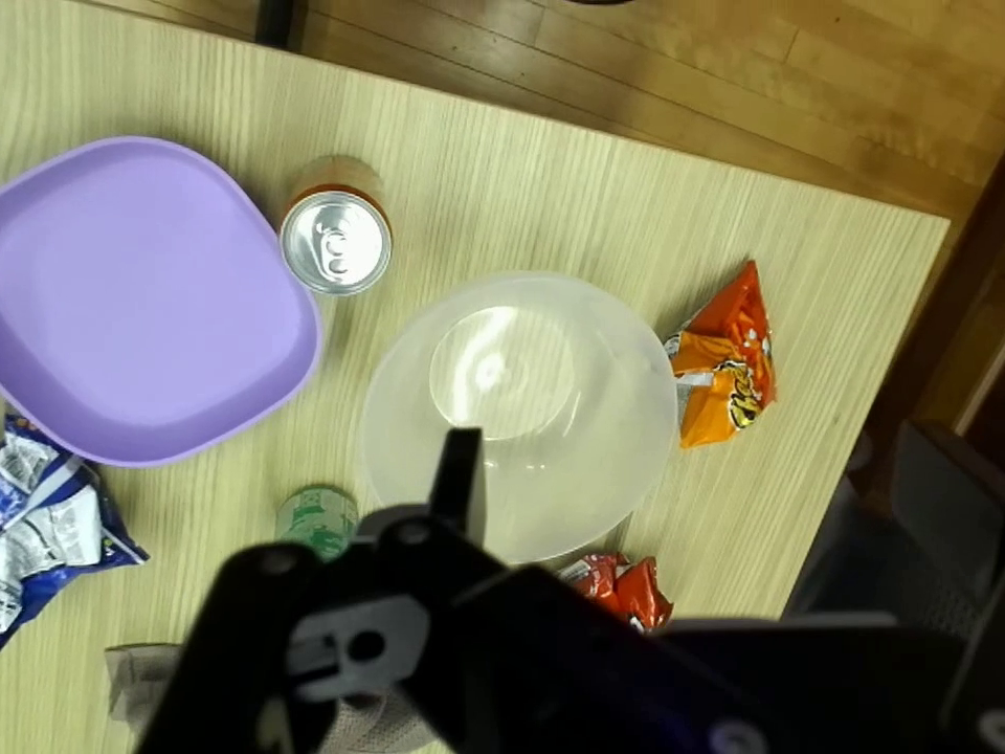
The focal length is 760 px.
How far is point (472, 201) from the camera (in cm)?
49.6
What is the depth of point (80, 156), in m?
0.413
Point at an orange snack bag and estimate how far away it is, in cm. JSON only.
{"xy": [719, 349], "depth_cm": 52.0}
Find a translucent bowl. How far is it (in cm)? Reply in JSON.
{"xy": [528, 359], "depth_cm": 55.0}
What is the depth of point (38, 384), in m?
0.468
